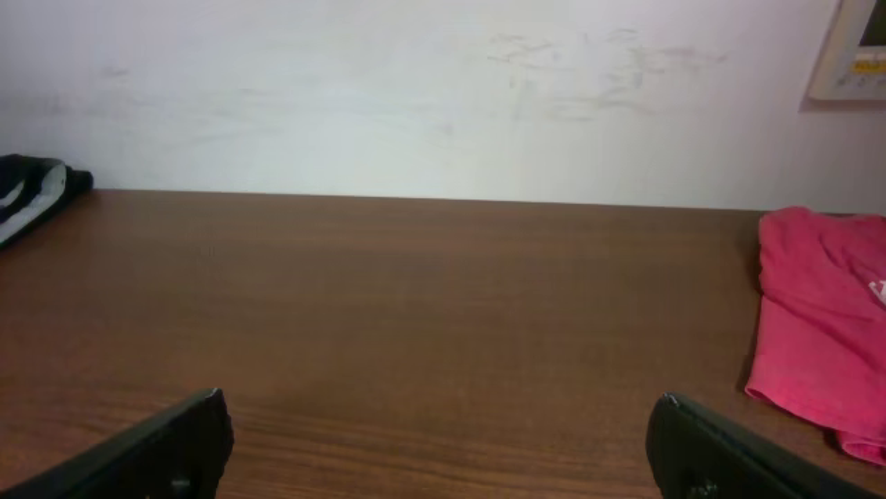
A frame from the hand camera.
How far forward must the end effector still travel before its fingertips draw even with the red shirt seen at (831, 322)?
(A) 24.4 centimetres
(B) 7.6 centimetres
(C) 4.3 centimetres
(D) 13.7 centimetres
(A) 24.4 centimetres
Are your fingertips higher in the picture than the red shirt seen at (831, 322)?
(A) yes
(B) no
(B) no
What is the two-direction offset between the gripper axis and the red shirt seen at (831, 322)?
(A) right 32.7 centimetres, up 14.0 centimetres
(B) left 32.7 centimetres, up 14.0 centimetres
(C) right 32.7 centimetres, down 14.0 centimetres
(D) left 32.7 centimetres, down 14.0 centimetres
(C) right 32.7 centimetres, down 14.0 centimetres
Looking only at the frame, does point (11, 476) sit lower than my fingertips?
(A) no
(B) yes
(B) yes
